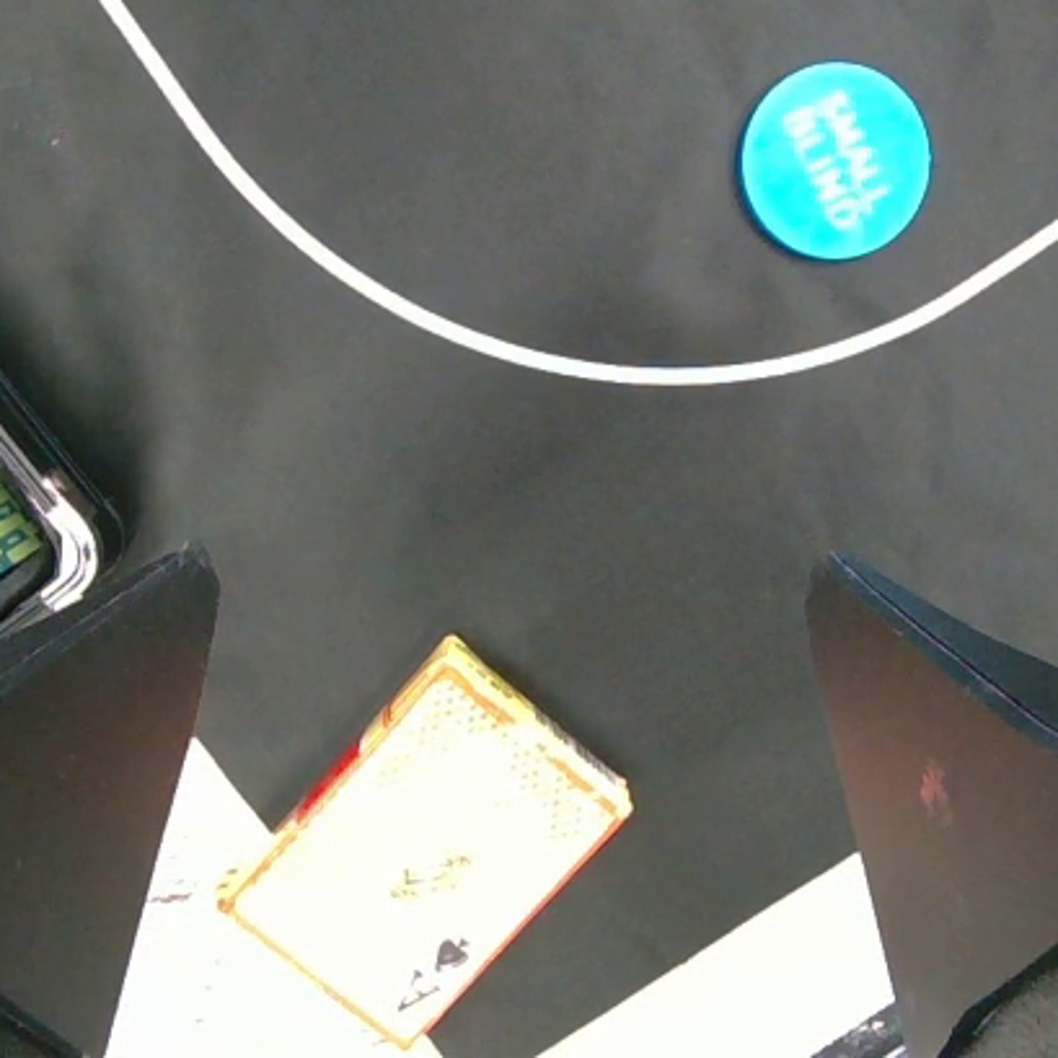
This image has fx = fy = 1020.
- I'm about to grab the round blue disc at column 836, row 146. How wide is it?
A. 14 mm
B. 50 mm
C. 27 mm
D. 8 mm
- B
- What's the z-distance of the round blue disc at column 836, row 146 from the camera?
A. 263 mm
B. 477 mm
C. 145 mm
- A
